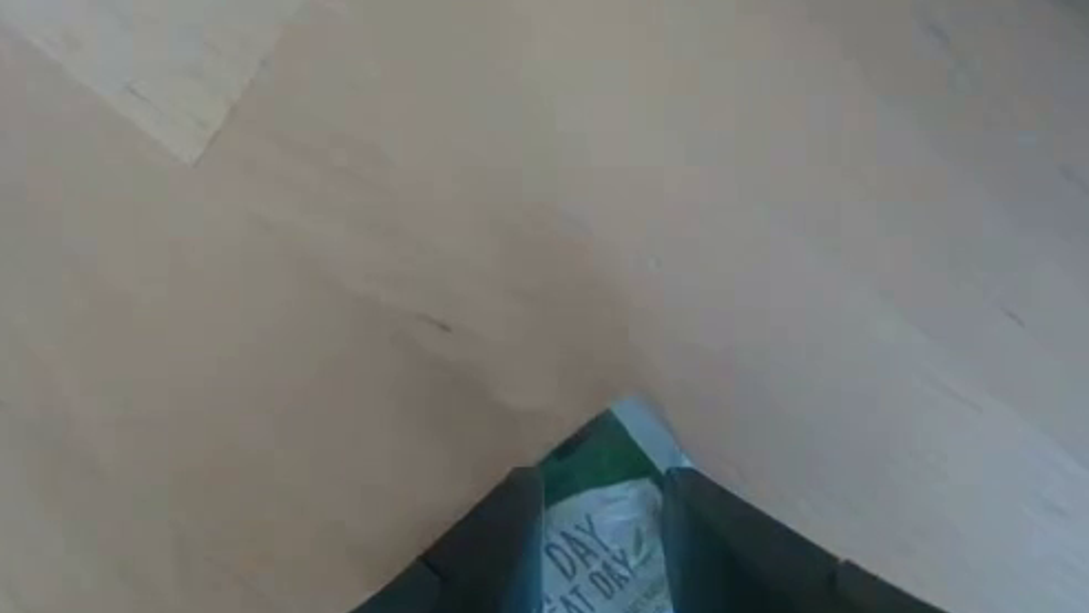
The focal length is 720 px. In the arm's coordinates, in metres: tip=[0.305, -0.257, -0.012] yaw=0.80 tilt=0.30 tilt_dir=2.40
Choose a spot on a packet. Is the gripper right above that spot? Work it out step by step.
Packet: at (594, 598)
Where the gripper would land: (590, 506)
Offset right in the image ≈ 0.000 m
Offset up in the image ≈ -0.011 m
Image right, in the arm's axes = (cos(yaw), sin(yaw)) = (cos(0.80), sin(0.80)) = (0.697, 0.717)
Image up, in the arm's axes = (-sin(yaw), cos(yaw)) = (-0.717, 0.697)
Move = offset right * image right + offset up * image up = 0.000 * (0.697, 0.717) + (-0.011) * (-0.717, 0.697) = (0.008, -0.008) m
Target = tip + move = (0.305, -0.257) + (0.008, -0.008) = (0.313, -0.265) m
Distance to move = sqrt(0.008^2 + (-0.008)^2) = 0.011 m
Lined up (within 0.02 m)? 0.011 < 0.02, so yes
